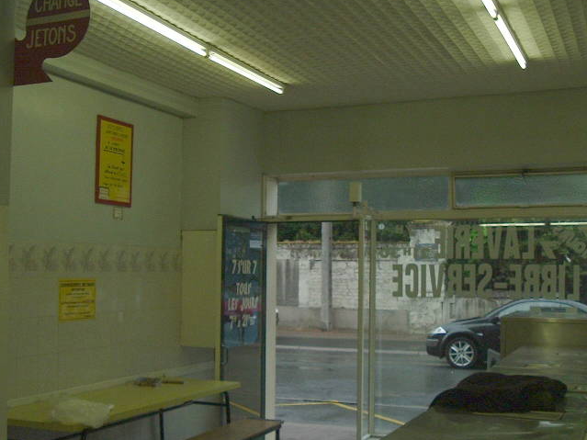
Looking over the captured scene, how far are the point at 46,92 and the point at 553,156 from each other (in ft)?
11.9

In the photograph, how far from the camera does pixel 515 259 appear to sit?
5901 mm

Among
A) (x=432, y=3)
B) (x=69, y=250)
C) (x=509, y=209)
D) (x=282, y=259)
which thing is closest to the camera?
(x=432, y=3)

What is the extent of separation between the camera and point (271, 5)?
13.6 ft

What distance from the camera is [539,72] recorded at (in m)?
5.38

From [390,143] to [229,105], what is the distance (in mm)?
1355

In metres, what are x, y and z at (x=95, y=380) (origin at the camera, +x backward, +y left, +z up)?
(-5.17, 1.32, -1.08)

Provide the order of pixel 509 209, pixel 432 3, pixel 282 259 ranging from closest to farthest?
pixel 432 3 < pixel 509 209 < pixel 282 259

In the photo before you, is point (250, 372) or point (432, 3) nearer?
point (432, 3)

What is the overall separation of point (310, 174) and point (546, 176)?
195 cm

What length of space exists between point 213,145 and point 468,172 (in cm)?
205

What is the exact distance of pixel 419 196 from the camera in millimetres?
6329

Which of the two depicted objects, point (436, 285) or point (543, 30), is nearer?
point (543, 30)

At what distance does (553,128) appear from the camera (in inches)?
228

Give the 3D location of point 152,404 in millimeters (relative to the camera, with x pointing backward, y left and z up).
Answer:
(-4633, 844, -1110)

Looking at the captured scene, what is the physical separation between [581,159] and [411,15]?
2.18m

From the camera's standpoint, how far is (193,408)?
6064 millimetres

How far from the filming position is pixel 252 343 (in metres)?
6.45

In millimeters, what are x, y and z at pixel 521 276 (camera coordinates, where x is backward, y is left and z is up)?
(-5871, -1746, -429)

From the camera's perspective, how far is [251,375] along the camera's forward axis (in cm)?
655

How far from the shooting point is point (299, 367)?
1189 cm

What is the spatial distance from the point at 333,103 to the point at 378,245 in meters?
1.24

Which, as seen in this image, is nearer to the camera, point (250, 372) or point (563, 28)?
point (563, 28)
